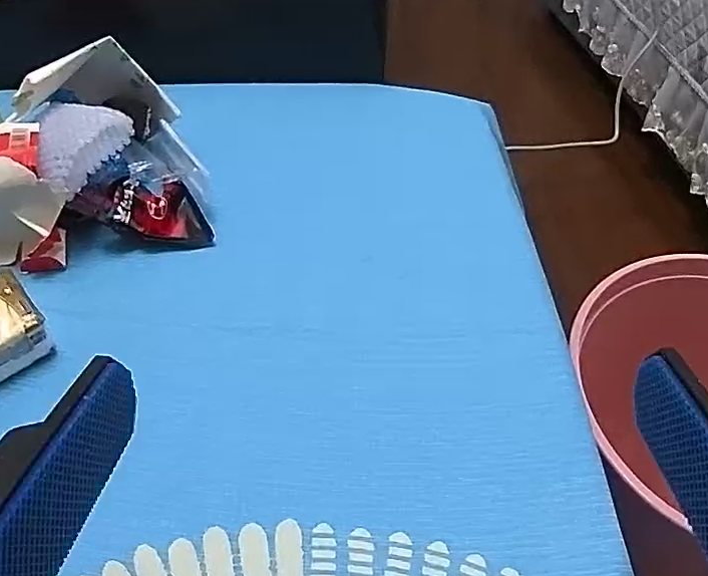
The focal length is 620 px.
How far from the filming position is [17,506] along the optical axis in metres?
0.071

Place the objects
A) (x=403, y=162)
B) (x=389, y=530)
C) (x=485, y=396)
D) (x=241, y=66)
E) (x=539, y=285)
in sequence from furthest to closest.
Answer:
1. (x=241, y=66)
2. (x=403, y=162)
3. (x=539, y=285)
4. (x=485, y=396)
5. (x=389, y=530)

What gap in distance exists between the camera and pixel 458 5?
1.811 m

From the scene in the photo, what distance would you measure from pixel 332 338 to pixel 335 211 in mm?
111

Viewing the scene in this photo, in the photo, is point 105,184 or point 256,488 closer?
point 256,488

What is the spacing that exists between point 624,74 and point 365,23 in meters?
0.821

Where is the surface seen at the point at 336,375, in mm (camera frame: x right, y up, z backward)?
(-9, -42, -294)

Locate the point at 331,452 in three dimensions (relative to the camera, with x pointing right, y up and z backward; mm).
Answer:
(-10, -71, -261)

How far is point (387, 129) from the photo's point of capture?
1.567 feet

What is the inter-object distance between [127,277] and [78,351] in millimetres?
60

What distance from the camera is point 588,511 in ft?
0.776

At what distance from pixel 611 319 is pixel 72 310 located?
0.343 metres

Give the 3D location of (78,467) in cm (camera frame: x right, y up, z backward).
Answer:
(-4.4, -3.0, -9.0)

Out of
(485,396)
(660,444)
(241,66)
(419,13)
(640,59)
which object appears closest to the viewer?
(660,444)

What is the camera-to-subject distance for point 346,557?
0.733 feet

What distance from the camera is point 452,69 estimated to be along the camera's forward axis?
1.388 meters

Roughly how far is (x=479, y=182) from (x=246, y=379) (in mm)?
227

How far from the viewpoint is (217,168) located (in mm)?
427

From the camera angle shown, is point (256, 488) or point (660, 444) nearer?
point (660, 444)

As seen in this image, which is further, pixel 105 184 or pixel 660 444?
pixel 105 184

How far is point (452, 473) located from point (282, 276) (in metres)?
0.150

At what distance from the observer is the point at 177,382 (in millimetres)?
287

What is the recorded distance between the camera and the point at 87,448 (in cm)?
9.4
